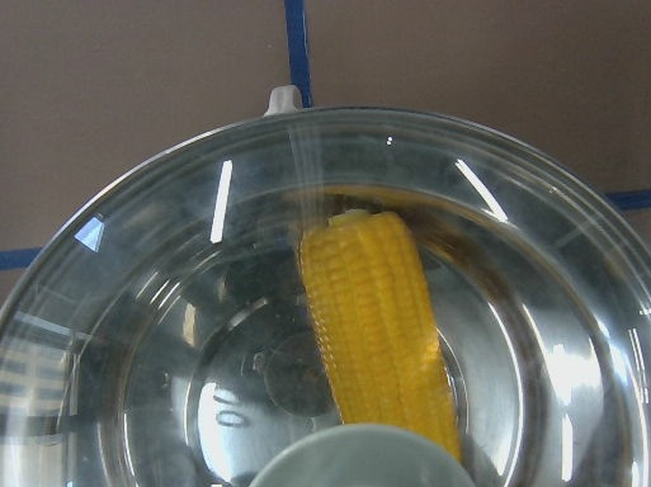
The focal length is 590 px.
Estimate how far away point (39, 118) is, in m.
0.300
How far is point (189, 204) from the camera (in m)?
0.194
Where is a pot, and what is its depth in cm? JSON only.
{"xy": [150, 368], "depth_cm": 24.2}
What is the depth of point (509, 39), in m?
0.310
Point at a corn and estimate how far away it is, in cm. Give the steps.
Location: (361, 269)
Opposite edges: (321, 354), (436, 328)
Apparent size = √((436 − 321)² + (354 − 328)²) = 118 px
True size ≈ 4.7 cm
Distance = focal length × true size ÷ apparent size = 590 × 4.7 ÷ 118 = 23.5 cm
